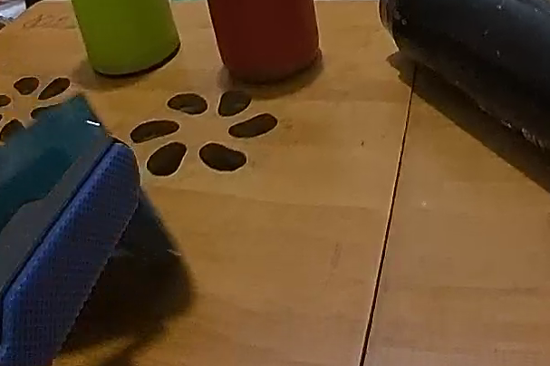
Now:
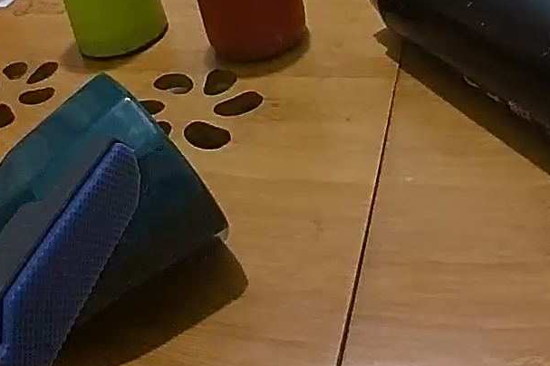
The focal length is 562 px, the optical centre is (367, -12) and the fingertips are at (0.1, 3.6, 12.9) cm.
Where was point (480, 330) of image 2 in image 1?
[495, 353]
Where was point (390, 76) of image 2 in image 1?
[403, 101]
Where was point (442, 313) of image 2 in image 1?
[457, 336]
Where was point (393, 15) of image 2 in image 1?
[407, 41]
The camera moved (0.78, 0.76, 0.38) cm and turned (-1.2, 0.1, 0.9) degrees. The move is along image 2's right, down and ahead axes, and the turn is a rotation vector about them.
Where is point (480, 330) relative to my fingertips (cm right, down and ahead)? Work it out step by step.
Match in image 1: (495, 353)
Lens distortion: too large to triangulate
Estimated depth ≈ 15.5 cm
Right of the camera ≈ 3.7 cm
Down from the camera ≈ 11.1 cm
Offset = (right, down, depth) - fingertips = (3.7, 11.1, 15.5) - (0.1, 3.6, 12.9) = (3.6, 7.5, 2.6) cm
If I closed now, would that point be between the fingertips? no
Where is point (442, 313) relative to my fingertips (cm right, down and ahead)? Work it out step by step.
Match in image 1: (457, 336)
Lens distortion: too large to triangulate
Estimated depth ≈ 16.3 cm
Right of the camera ≈ 2.5 cm
Down from the camera ≈ 10.8 cm
Offset = (right, down, depth) - fingertips = (2.5, 10.8, 16.3) - (0.1, 3.6, 12.9) = (2.4, 7.2, 3.4) cm
If I closed now, would that point be between the fingertips? no
